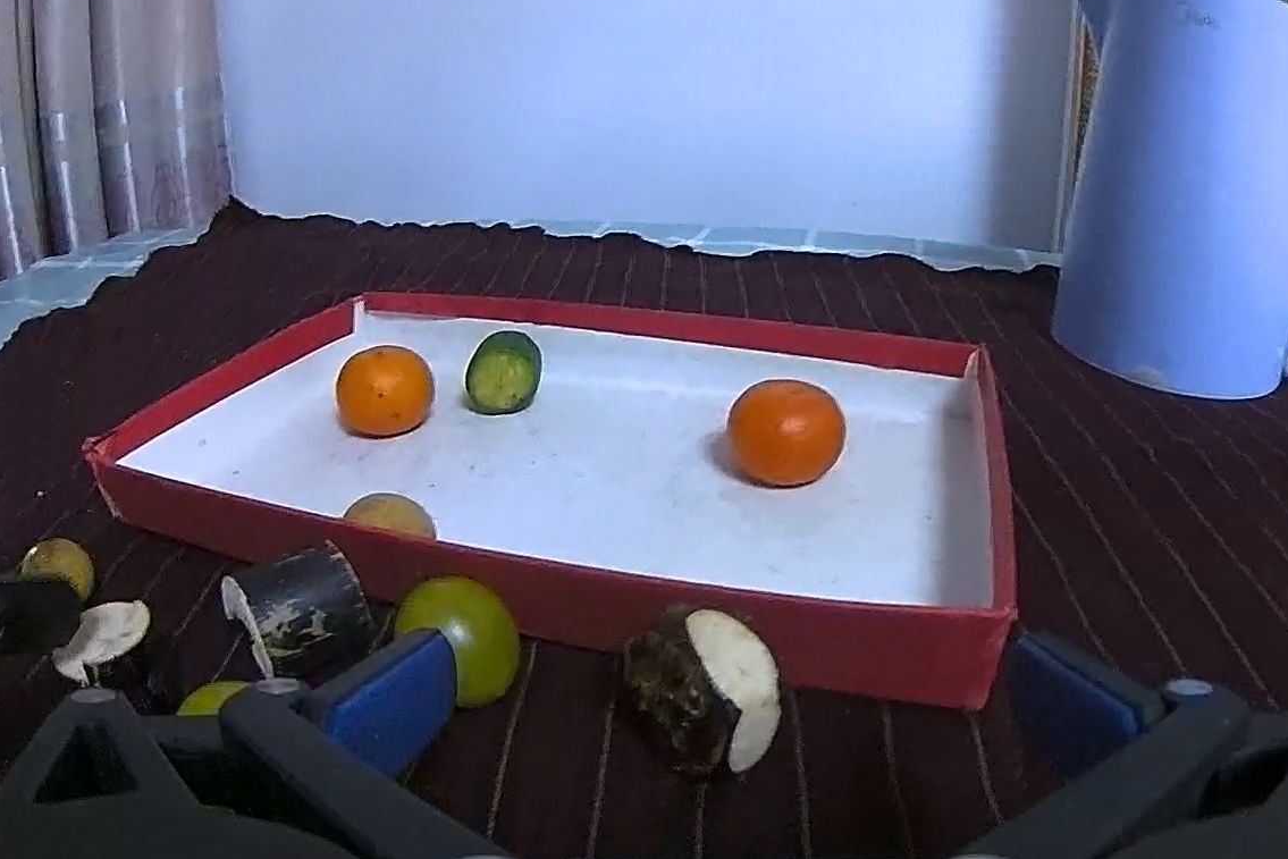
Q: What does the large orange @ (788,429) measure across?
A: About 0.042 meters.
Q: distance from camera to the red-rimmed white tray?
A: It's roughly 0.289 meters from the lens.
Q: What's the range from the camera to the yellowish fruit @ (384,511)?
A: 0.236 meters, roughly.
